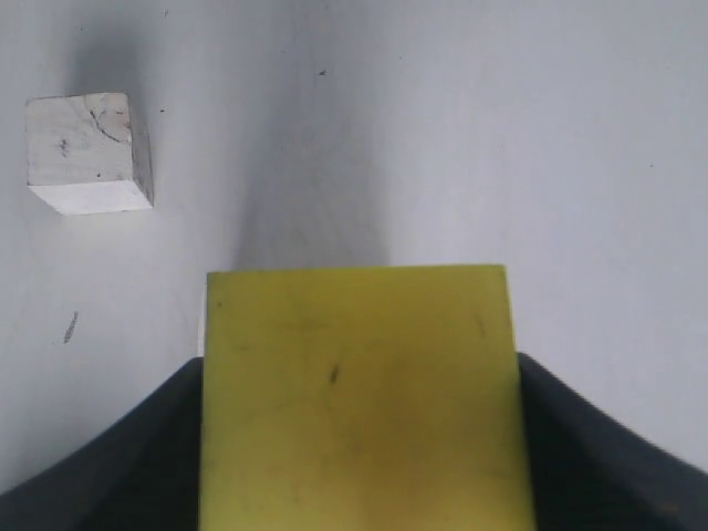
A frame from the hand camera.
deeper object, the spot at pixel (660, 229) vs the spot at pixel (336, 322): spot at pixel (660, 229)
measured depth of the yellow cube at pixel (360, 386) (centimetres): 9.7
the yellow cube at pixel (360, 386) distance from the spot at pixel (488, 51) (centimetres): 26.8
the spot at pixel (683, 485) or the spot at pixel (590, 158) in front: spot at pixel (683, 485)
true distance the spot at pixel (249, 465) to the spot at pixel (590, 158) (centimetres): 27.2
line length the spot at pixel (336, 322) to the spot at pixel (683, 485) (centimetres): 5.6
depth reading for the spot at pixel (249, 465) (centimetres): 9.2
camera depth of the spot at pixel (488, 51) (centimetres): 31.5
